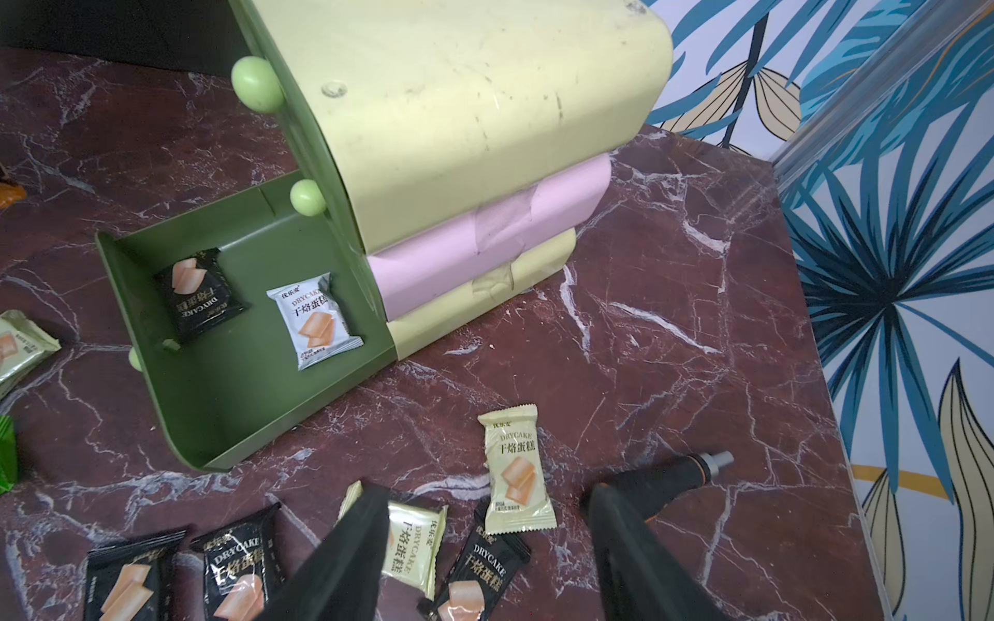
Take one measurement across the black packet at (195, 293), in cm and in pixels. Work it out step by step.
Actual size ≈ 6.6 cm
Endpoints: (181, 260), (211, 327)
Size in the image = √((211 - 181)² + (327 - 260)²) = 73 px
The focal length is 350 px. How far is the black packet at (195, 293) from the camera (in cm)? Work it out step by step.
Distance = focal length × actual size / size in the image = 350 × 6.6 / 73 = 31.6 cm
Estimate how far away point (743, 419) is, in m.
0.353
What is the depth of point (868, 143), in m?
0.461
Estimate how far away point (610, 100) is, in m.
0.179
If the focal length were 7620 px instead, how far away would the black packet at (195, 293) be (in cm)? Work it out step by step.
Distance = focal length × actual size / size in the image = 7620 × 6.6 / 73 = 688.9 cm
